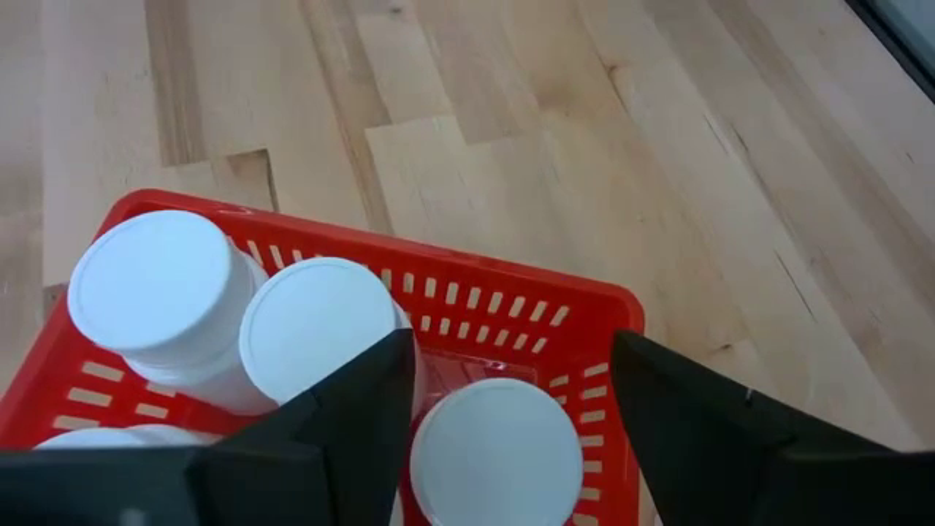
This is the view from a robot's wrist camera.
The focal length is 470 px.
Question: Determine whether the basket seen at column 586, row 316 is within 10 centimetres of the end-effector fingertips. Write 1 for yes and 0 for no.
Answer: 1

